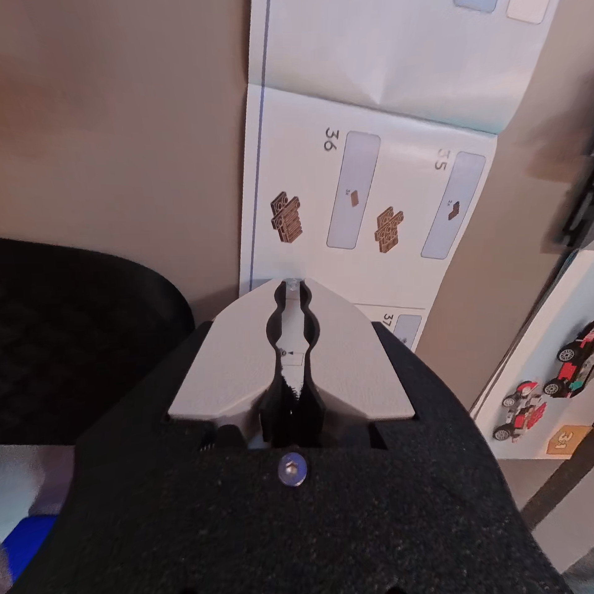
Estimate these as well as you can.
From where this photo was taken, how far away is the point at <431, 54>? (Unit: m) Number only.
0.112

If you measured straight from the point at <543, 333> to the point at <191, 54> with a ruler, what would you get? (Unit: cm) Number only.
27.1

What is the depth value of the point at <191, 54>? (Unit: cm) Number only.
10.3

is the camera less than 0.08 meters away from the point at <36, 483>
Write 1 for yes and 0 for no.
0

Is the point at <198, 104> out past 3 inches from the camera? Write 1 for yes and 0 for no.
1

